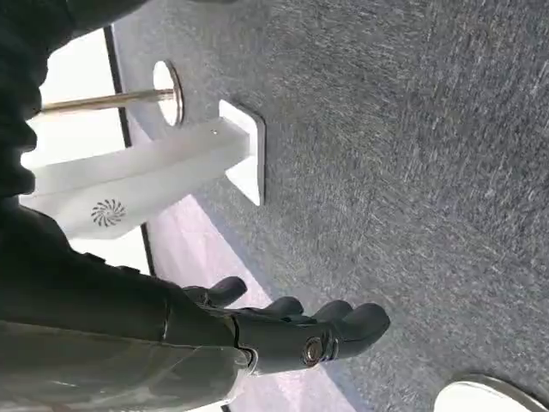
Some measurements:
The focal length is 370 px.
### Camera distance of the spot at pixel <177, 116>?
Maybe 80.5 inches.

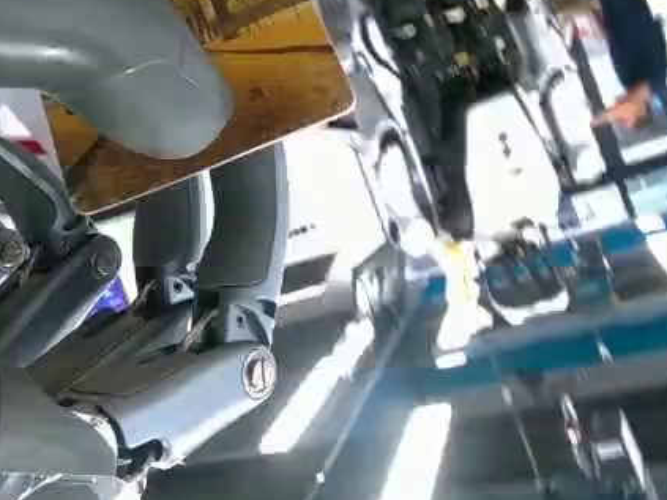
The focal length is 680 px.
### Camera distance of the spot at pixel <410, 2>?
Maybe 79.9 inches.

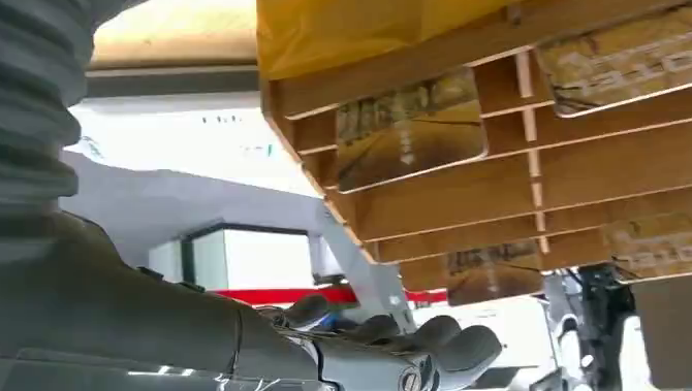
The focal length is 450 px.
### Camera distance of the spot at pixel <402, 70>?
Maybe 6.8 inches.

